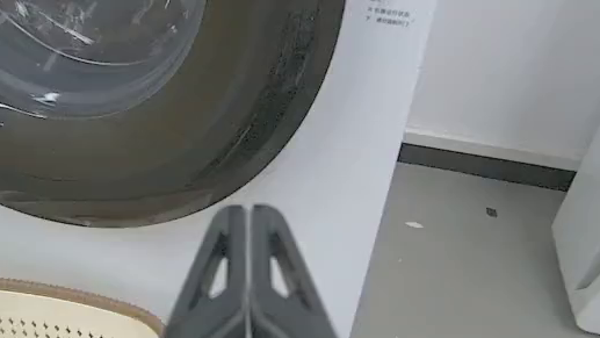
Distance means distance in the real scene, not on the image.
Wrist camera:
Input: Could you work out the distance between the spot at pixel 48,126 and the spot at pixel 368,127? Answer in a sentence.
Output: The straight-line distance between the spot at pixel 48,126 and the spot at pixel 368,127 is 270 millimetres.
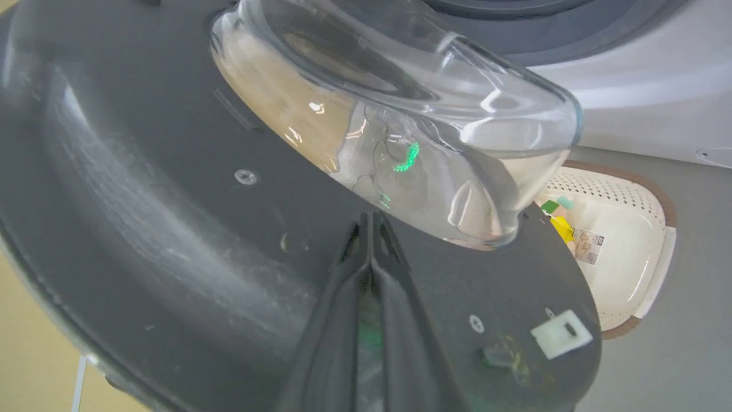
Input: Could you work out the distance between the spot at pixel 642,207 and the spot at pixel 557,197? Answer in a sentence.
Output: The straight-line distance between the spot at pixel 642,207 and the spot at pixel 557,197 is 130 millimetres.
